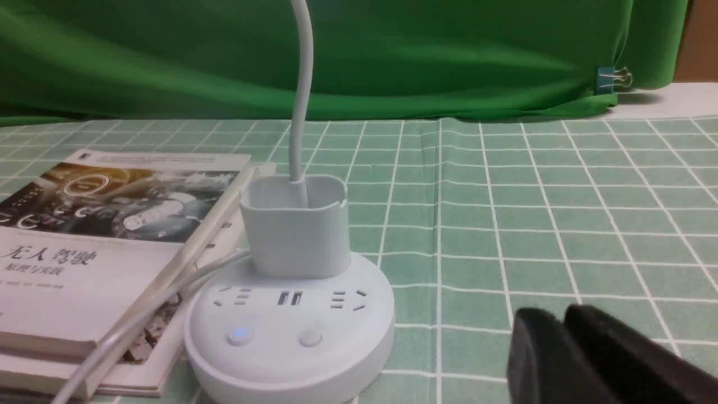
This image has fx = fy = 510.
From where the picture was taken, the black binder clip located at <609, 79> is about 63.3 centimeters away.
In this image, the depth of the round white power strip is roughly 30.1 centimeters.
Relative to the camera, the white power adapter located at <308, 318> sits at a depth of 31.3 centimeters.
